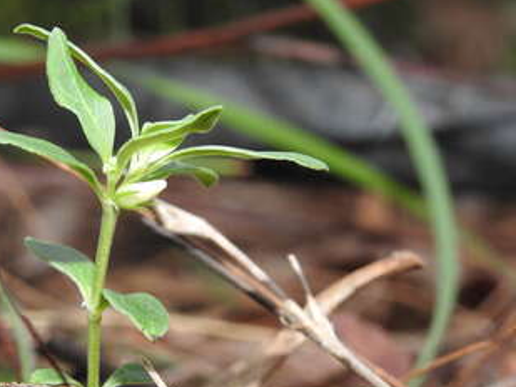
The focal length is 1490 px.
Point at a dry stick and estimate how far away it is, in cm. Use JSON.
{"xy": [261, 292], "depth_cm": 32.9}
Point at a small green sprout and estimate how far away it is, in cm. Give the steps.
Position in the image: (116, 185)
Opposite edges: (92, 59), (119, 382)
Span in the image = sqrt((119 - 92)^2 + (382 - 59)^2) = 324 px
Real span: about 6.1 cm
Depth = focal length * real span / span in the image = 1490 * 6.1 / 324 = 28.1 cm
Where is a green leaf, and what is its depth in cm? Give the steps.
Position in the image: (246, 155)
Opposite edges: (169, 154), (328, 167)
Span in the image = sqrt((328 - 169)^2 + (167 - 154)^2) = 160 px
Real span: about 3.0 cm
Depth = focal length * real span / span in the image = 1490 * 3.0 / 160 = 27.9 cm
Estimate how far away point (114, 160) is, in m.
0.28
